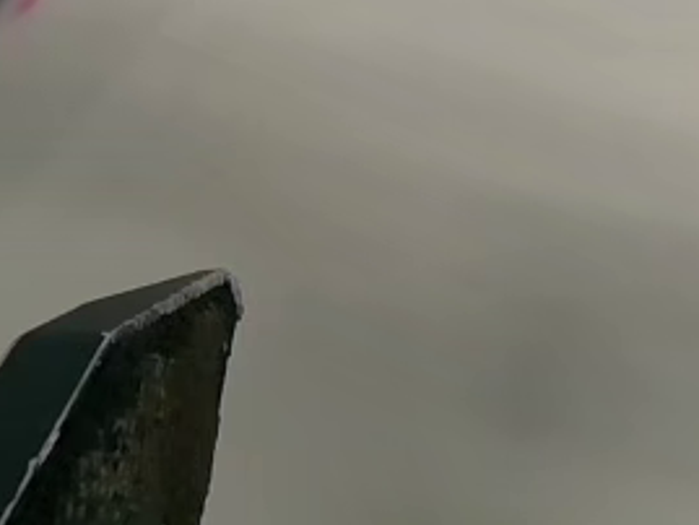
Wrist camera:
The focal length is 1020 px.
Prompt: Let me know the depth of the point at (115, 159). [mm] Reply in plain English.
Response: The distance from the camera to the point at (115, 159) is 220 millimeters.

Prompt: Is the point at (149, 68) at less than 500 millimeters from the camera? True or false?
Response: true

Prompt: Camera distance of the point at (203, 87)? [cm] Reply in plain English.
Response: From the viewpoint of this photo, the point at (203, 87) is 23 centimeters away.

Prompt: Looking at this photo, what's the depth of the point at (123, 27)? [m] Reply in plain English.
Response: The distance from the camera to the point at (123, 27) is 0.24 meters.

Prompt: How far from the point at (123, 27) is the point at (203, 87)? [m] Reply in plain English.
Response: Between the point at (203, 87) and the point at (123, 27), the distance is 0.03 meters.

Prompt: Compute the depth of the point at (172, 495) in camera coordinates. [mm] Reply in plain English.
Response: Measured from the camera, the point at (172, 495) is 84 millimeters away.

